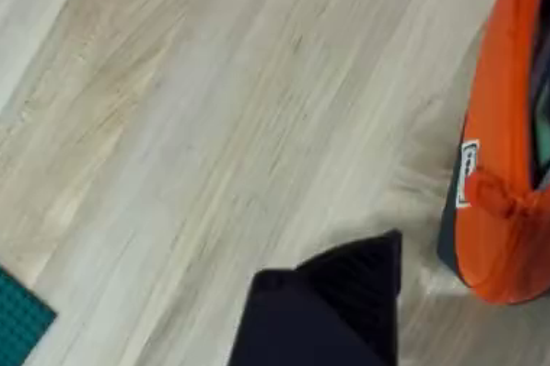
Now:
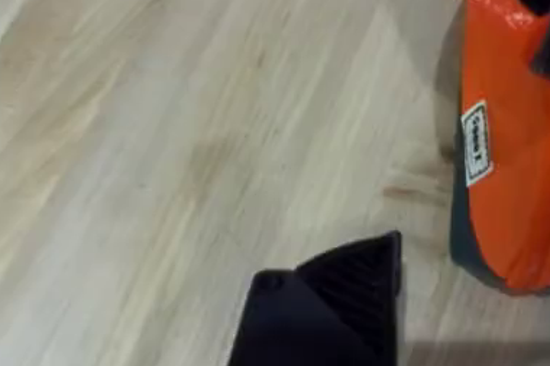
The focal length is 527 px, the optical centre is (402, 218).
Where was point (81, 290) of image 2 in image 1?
[141, 228]
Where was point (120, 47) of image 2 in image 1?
[177, 11]
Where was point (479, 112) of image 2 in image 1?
[473, 148]
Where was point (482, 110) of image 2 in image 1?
[475, 148]
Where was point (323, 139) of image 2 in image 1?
[344, 129]
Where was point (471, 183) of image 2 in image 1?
[459, 206]
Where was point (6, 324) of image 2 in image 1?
[83, 246]
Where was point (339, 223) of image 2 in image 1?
[349, 206]
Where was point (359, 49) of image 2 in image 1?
[386, 48]
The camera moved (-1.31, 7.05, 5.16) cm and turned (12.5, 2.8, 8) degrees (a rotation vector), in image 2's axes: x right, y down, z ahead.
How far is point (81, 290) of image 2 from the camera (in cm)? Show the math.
In image 1: (141, 228)
Lens distortion: small
Corrected for the turn = (141, 228) rotated by (-12.5, -2.8, -8) degrees = (110, 388)
Shift in y = 388 − 290 = 98 px
Pixels from centre = 388 − 218 = 170 px
Depth = (focal length × move down − pixels from centre × move ahead) ÷ shift = (527 × 7.05 − 170 × 5.16) ÷ 98 = (3715.35 − 877.2) ÷ 98 = 2838.15 ÷ 98 = 29.0 cm
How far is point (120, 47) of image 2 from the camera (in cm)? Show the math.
In image 1: (177, 11)
Lens distortion: small
Corrected for the turn = (177, 11) rotated by (-12.5, -2.8, -8) degrees = (141, 165)
Shift in y = 165 − 47 = 118 px
Pixels from centre = 165 − 218 = -53 px
Depth = (focal length × move down − pixels from centre × move ahead) ÷ shift = (527 × 7.05 − (-53) × 5.16) ÷ 118 = (3715.35 − (-273.48)) ÷ 118 = 3988.83 ÷ 118 = 33.8 cm
